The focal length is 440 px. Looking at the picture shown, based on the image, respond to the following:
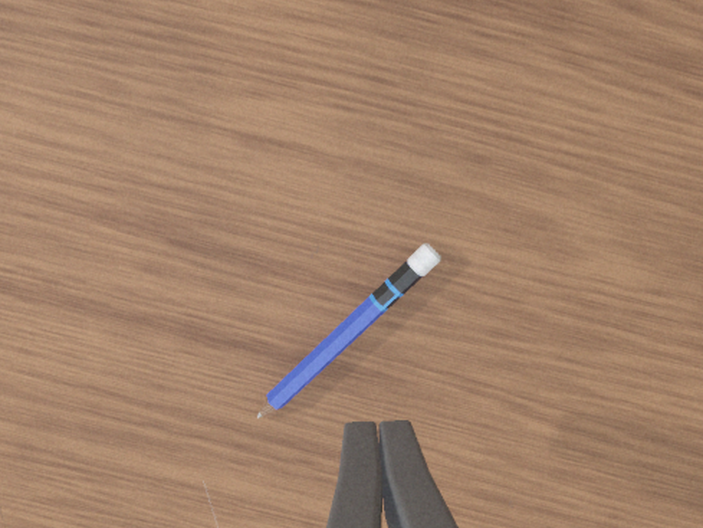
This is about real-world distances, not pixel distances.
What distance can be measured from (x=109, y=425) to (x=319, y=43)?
180 mm

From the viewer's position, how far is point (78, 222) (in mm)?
167

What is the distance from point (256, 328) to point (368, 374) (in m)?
0.050

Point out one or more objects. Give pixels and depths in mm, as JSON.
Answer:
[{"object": "pencil", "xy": [352, 327], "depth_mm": 164}]

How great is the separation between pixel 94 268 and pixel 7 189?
4.2 cm

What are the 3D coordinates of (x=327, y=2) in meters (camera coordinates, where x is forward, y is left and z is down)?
(0.146, 0.008, -0.083)

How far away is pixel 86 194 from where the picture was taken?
0.537 ft

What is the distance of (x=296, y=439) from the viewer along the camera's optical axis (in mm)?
187

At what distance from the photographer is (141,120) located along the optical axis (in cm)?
15.7

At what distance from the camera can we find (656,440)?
0.593 ft

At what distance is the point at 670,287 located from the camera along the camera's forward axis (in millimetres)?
165

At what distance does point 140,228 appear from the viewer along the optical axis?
0.166m

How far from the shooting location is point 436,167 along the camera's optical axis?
15.7cm

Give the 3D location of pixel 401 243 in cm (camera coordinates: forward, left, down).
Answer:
(16.4, -1.8, -0.7)
